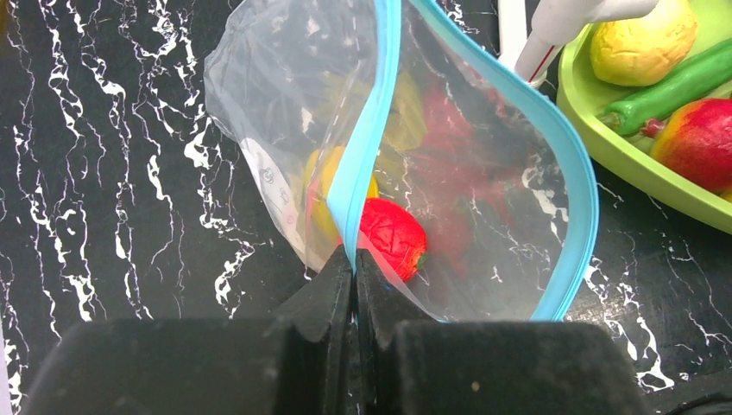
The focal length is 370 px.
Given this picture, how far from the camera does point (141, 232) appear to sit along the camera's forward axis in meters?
0.396

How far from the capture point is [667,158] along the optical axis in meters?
0.298

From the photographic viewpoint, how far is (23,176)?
0.426m

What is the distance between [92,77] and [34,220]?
178mm

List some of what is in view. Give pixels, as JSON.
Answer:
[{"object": "glossy red toy fruit", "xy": [392, 238]}, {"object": "thin light-blue zipper strip", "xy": [373, 130]}]

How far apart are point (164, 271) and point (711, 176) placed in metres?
0.492

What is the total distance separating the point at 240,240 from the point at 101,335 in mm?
362

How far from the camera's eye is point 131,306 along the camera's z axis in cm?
38.2

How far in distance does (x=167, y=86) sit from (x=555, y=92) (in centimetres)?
41.8

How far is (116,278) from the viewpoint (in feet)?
1.279

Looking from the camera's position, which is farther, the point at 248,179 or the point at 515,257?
the point at 248,179

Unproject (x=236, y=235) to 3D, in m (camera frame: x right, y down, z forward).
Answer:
(-0.125, 0.025, 0.381)

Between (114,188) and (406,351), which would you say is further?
(114,188)

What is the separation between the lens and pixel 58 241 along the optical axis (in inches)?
15.98

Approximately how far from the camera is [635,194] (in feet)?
1.117

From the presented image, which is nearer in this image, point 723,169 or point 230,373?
point 230,373

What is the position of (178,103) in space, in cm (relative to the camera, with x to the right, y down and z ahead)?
(-20.4, -12.1, 41.8)

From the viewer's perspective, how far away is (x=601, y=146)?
0.293 metres
